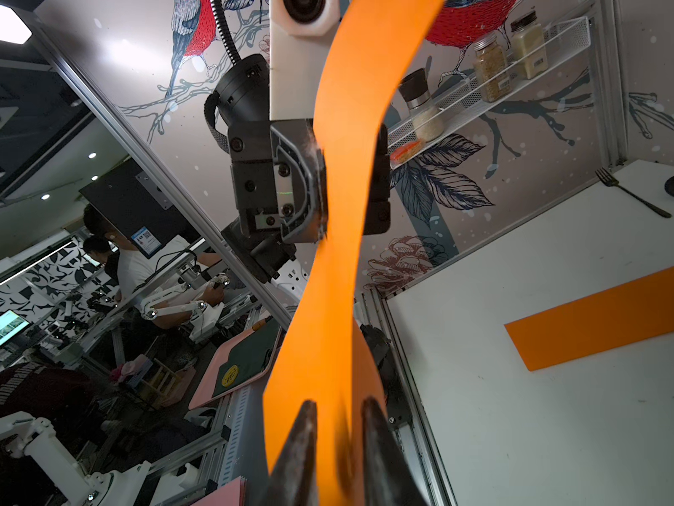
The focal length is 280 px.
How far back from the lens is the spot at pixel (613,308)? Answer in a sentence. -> From the viewpoint of this photo, the spot at pixel (613,308) is 0.492 m away.
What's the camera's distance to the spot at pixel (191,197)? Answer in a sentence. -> Relative to the camera, the spot at pixel (191,197) sits at a depth of 0.736 m.
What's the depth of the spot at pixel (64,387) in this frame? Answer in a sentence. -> The distance from the camera to the spot at pixel (64,387) is 2.038 m.
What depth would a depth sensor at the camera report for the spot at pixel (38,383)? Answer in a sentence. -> The estimated depth of the spot at pixel (38,383) from the camera is 1.920 m.
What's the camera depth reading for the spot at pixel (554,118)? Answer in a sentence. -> The estimated depth of the spot at pixel (554,118) from the camera is 0.729 m.
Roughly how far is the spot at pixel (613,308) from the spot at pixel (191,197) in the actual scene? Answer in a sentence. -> Between the spot at pixel (613,308) and the spot at pixel (191,197), the distance is 0.917 m.
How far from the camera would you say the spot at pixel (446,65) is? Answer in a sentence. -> Judging by eye, the spot at pixel (446,65) is 0.660 m from the camera.
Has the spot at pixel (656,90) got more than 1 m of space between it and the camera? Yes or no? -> no
